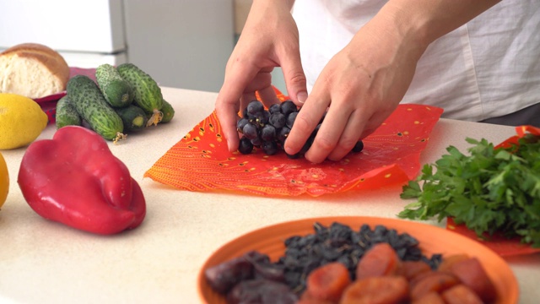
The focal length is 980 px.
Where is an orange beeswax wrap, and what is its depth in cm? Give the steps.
Location: (299, 173)
Edge pixels: (144, 176), (423, 148)
Size in the image = √((423 - 144)² + (176 - 148)²) = 280 px
Actual size ≈ 29.8 cm
Distance = focal length · actual size / size in the image = 980 · 29.8 / 280 = 104.3 cm
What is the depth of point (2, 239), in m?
0.879
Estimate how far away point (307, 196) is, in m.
0.964
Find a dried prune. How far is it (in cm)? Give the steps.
Location: (229, 274)
Edge pixels: (208, 282), (252, 265)
Size in the image = √((252 - 208)² + (282 - 265)²) = 47 px
Actual size ≈ 3.5 cm
Distance = focal length · actual size / size in the image = 980 · 3.5 / 47 = 73.0 cm
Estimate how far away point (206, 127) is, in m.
1.153
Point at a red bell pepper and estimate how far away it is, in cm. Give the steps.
Location: (81, 183)
Edge pixels: (25, 153), (142, 219)
Size in the image = √((142 - 25)² + (219 - 153)²) = 134 px
Actual size ≈ 12.3 cm
Distance = focal length · actual size / size in the image = 980 · 12.3 / 134 = 90.0 cm
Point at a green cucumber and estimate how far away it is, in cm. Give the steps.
Location: (94, 108)
Edge pixels: (72, 78), (119, 139)
Size in the image = √((119 - 72)² + (139 - 78)²) = 77 px
Actual size ≈ 9.3 cm
Distance = focal length · actual size / size in the image = 980 · 9.3 / 77 = 118.4 cm
